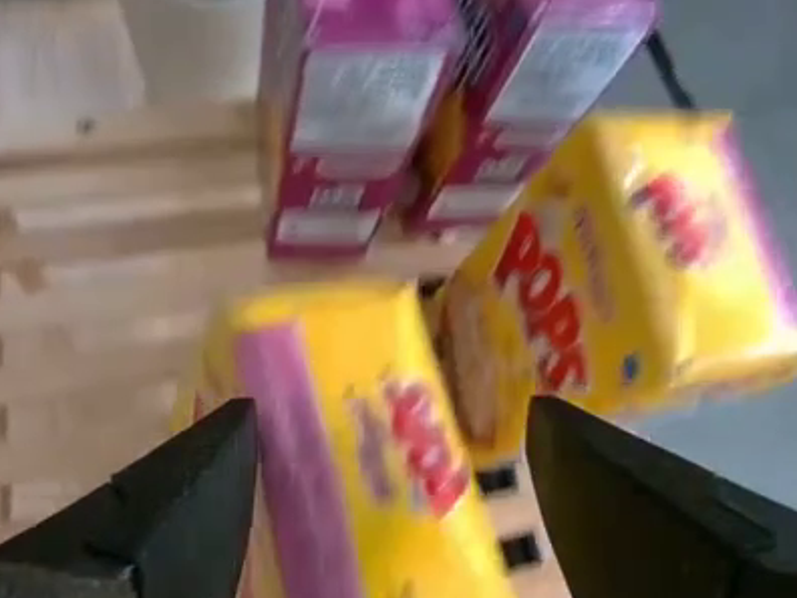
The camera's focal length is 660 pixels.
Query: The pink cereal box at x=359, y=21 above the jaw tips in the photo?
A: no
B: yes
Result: B
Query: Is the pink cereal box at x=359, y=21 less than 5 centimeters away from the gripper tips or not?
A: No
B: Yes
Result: A
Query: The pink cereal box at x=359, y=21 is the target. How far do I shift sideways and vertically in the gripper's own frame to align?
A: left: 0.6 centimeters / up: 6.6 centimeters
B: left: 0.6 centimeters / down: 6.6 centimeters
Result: A
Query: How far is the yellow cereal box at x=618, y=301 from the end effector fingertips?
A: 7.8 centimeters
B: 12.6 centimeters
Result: A
